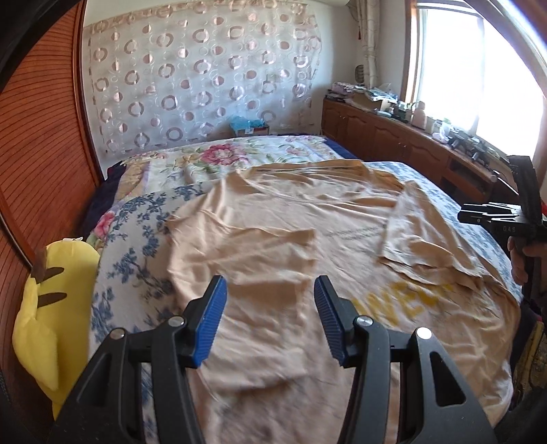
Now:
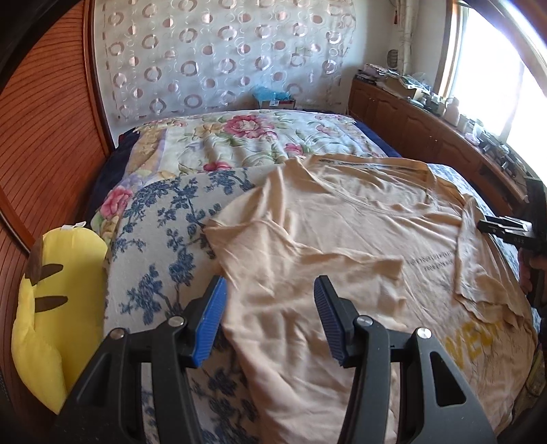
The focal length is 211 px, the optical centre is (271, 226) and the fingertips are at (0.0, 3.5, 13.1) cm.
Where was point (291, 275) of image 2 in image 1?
[219, 244]
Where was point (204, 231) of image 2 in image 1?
[166, 224]
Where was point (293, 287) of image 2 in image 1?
[219, 250]
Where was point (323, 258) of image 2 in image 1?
[243, 232]
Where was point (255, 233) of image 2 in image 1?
[196, 217]
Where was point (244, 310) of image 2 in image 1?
[183, 264]
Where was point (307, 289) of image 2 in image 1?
[230, 252]
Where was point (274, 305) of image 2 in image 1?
[204, 261]
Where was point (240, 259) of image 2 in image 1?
[183, 232]
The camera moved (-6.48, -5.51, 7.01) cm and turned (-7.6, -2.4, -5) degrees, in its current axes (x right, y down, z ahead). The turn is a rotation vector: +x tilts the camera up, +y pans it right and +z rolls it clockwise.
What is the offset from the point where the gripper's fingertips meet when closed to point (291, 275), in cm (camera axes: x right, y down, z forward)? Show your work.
In image 1: (219, 244)
Lens distortion: small
Corrected for the turn = (219, 244) rotated by (7.6, 2.4, 5) degrees = (228, 212)
Parallax in x = 228 - 291 = -63 px
Pixels from centre = 228 - 271 = -43 px
Depth = (focal length × move right - pixels from centre × move ahead) / parallax = (211 × (-6.48) - (-43) × 7.01) / (-63) = (-1367.28 - (-301.43)) / (-63) = -1065.85 / (-63) = 16.9 cm
Right of the camera = (x - centre x) × depth / focal length = (291 - 271) × 16.9 / 211 = 1.6 cm
Down from the camera = (y - centre y) × depth / focal length = (275 - 226) × 16.9 / 211 = 3.9 cm
From the fingertips = (right, down, depth) - fingertips = (1.6, 3.9, 16.9) - (0.0, 3.5, 13.1) = (1.6, 0.4, 3.8) cm
Would closing now pinch that exact spot? no
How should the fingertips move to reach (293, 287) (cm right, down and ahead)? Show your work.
In image 1: (219, 250)
Lens distortion: small
Corrected for the turn = (219, 250) rotated by (7.6, 2.4, 5) degrees = (228, 218)
Parallax in y = 218 - 287 = -69 px
Pixels from centre = 218 - 226 = -8 px
Depth = (focal length × move down - pixels from centre × move ahead) / parallax = (211 × (-5.51) - (-8) × 7.01) / (-69) = (-1162.61 - (-56.08)) / (-69) = -1106.53 / (-69) = 16.0 cm
Right of the camera = (x - centre x) × depth / focal length = (293 - 271) × 16.0 / 211 = 1.7 cm
Down from the camera = (y - centre y) × depth / focal length = (287 - 226) × 16.0 / 211 = 4.6 cm
From the fingertips = (right, down, depth) - fingertips = (1.7, 4.6, 16.0) - (0.0, 3.5, 13.1) = (1.7, 1.1, 2.9) cm
Would closing now pinch that exact spot? no
